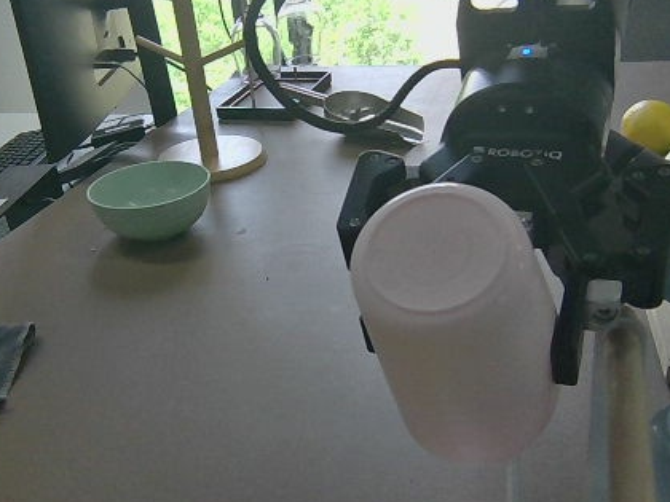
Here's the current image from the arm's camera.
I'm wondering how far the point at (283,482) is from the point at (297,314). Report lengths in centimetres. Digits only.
19.5

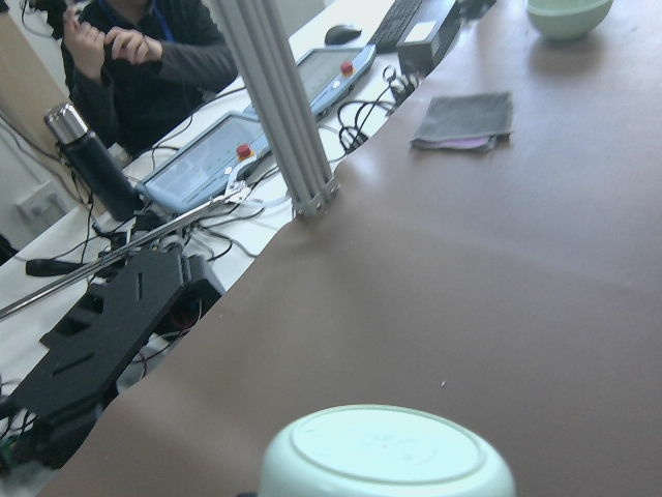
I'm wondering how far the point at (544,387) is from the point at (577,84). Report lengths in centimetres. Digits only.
49.7

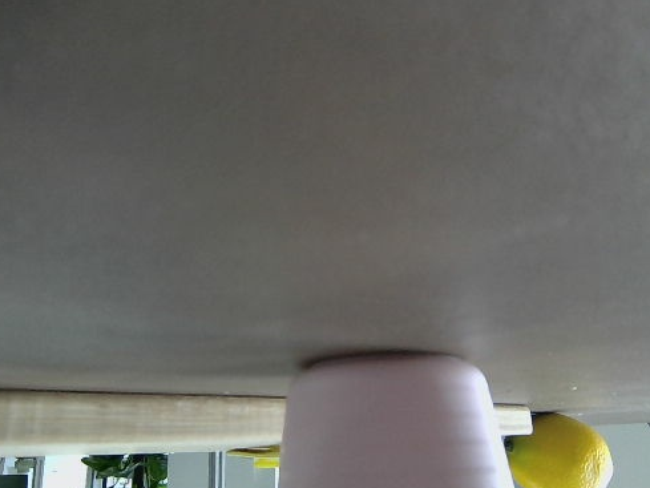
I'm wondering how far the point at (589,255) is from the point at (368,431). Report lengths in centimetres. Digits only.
8.2

